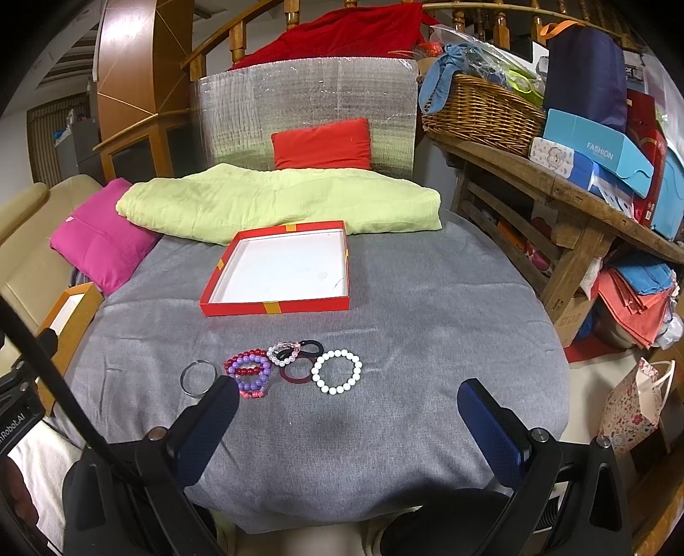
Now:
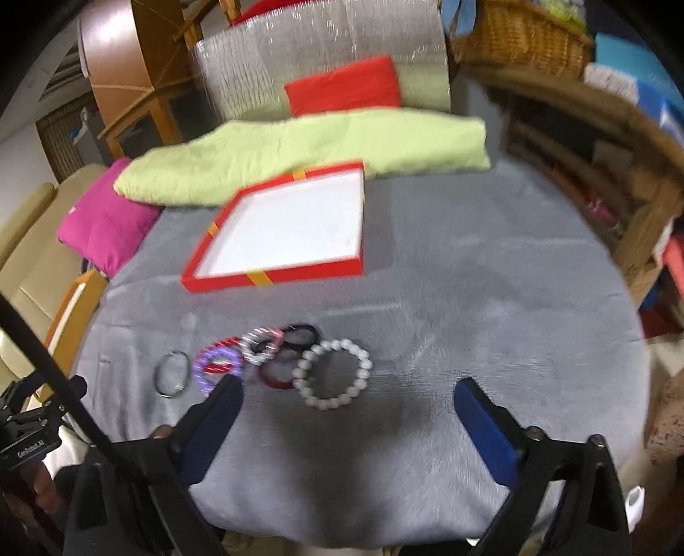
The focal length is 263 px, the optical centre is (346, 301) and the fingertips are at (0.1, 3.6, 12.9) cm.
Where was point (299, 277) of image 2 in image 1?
[302, 309]
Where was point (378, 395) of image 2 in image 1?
[367, 384]
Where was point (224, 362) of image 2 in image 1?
[253, 366]
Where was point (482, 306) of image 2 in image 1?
[431, 330]
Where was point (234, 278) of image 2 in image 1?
[248, 306]
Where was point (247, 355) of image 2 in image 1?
[275, 360]
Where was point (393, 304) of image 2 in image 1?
[371, 329]
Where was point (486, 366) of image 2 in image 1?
[435, 366]
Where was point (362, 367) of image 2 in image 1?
[356, 367]
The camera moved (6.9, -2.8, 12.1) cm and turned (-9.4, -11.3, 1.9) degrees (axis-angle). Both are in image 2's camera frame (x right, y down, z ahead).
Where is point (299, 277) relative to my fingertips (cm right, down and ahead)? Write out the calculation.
In image 1: (302, 309)
Lens distortion: small
Without the rotation = (302, 309) rotated by (9.4, 11.3, -1.9) degrees = (354, 266)
Shift in x = 354 - 299 = 55 px
Pixels from centre = 354 - 346 = 8 px
Depth = (focal length * move right - pixels from centre * move ahead) / shift = (263 * 6.9 - 8 * 12.1) / 55 = (1814.7 - 96.8) / 55 = 1717.9 / 55 = 31.2 cm
Right of the camera = (x - centre x) * depth / focal length = (299 - 346) * 31.2 / 263 = -5.6 cm
Down from the camera = (y - centre y) * depth / focal length = (277 - 301) * 31.2 / 263 = -2.8 cm
Offset = (right, down, depth) - fingertips = (-5.6, -2.8, 31.2) - (0.1, 3.6, 12.9) = (-5.7, -6.4, 18.3) cm
Would closing now pinch that exact spot? no
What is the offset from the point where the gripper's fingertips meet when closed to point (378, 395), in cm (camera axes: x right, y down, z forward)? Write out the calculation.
In image 1: (367, 384)
Lens distortion: small
Without the rotation = (367, 384) rotated by (9.4, 11.3, -1.9) degrees = (421, 339)
Shift in y = 339 - 395 = -56 px
Pixels from centre = 339 - 301 = 38 px
Depth = (focal length * move down - pixels from centre * move ahead) / shift = (263 * (-2.8) - 38 * 12.1) / (-56) = (-736.4 - 459.8) / (-56) = -1196.2 / (-56) = 21.4 cm
Right of the camera ~ 2.7 cm
Down from the camera ~ 8.1 cm
Offset = (right, down, depth) - fingertips = (2.7, 8.1, 21.4) - (0.1, 3.6, 12.9) = (2.6, 4.5, 8.5) cm
Would closing now pinch that exact spot? no
